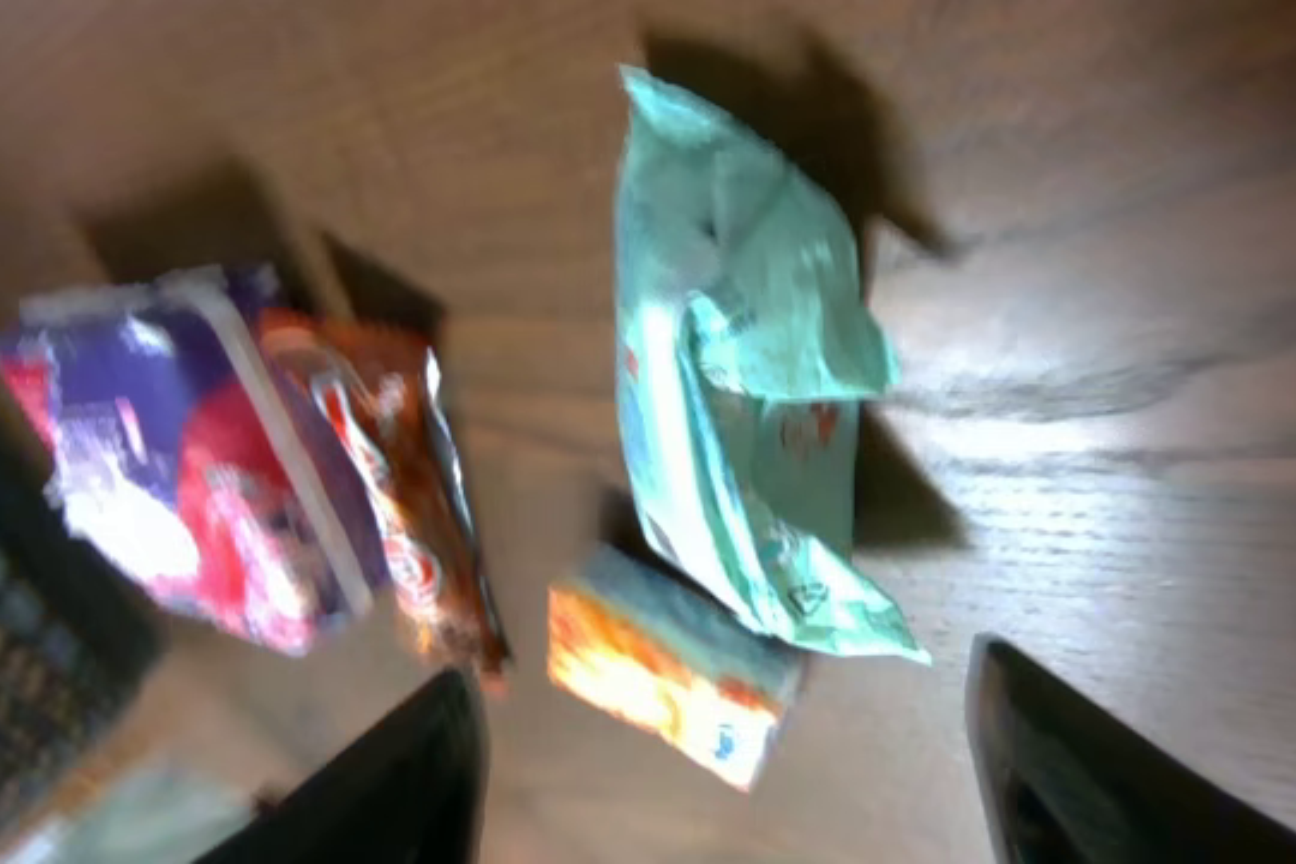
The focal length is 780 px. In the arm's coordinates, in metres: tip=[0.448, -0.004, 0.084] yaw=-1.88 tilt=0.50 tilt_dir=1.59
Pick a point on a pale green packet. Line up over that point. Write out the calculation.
Pale green packet: at (754, 351)
Going straight down, the gripper lands at: (906, 381)
Gap right in the picture ~ -0.018 m
Gap up in the picture ~ 0.020 m
Picture right, in the arm's axes = (cos(yaw), sin(yaw)) = (cos(-1.88), sin(-1.88)) = (-0.304, -0.953)
Picture up, in the arm's axes = (-sin(yaw), cos(yaw)) = (0.953, -0.304)
Move = gap right * picture right + gap up * picture up = -0.018 * (-0.304, -0.953) + 0.020 * (0.953, -0.304) = (0.025, 0.011) m
Goal = tip + move = (0.448, -0.004) + (0.025, 0.011) = (0.473, 0.007) m
Distance to move = sqrt(0.025**2 + 0.011**2) = 0.027 m
Lined up before the move (within 0.02 m)? 0.027 >= 0.02, so no
